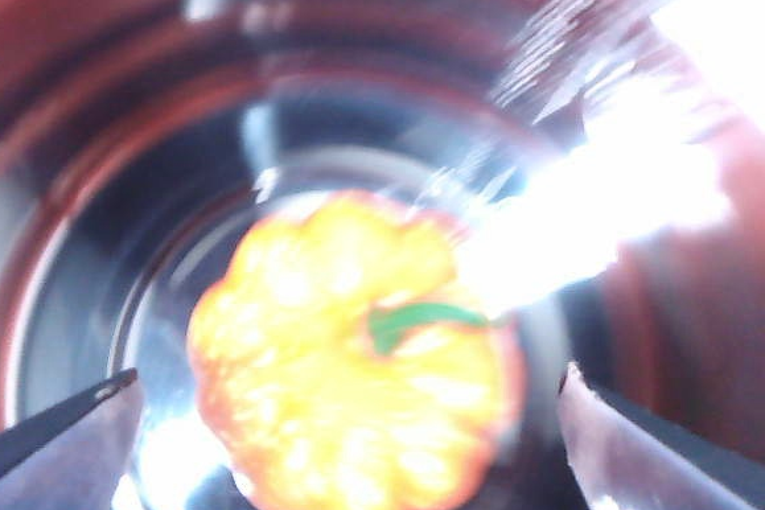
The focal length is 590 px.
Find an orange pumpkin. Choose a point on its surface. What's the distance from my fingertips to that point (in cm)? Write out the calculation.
Where the fingertips would meet: pixel (352, 385), depth ≈ 13.4 cm
Orange pumpkin: pixel (358, 391), depth ≈ 12.8 cm
Forward = object depth - fingertip depth = 12.8 - 13.4 = -0.6 cm
Right of the fingertips ≈ 0.1 cm
Down from the fingertips ≈ 0.0 cm
Straight-line distance = sqrt(forward^2 + right^2 + down^2) = sqrt((-0.6)^2 + 0.1^2 + 0.0^2) = 0.6 cm
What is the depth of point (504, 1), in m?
0.152
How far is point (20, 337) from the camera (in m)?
0.171
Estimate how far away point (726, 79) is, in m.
0.132
